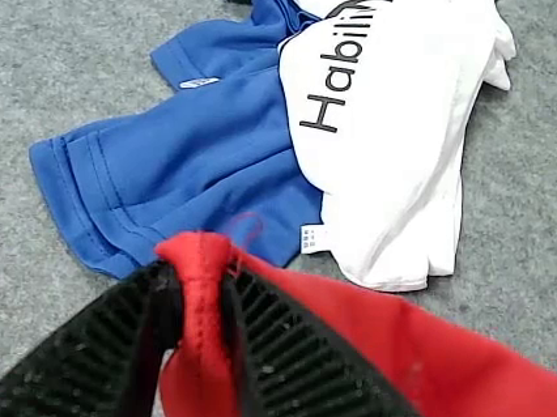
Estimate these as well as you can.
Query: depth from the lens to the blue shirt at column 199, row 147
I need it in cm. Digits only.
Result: 30.5
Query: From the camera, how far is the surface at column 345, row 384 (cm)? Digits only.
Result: 9.5
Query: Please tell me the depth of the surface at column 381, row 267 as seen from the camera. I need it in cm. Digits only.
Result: 28.0
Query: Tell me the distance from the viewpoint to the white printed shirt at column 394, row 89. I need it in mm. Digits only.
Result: 294
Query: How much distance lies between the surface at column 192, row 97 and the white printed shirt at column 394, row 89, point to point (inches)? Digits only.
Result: 4.0
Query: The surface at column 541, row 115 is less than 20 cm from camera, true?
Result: No.
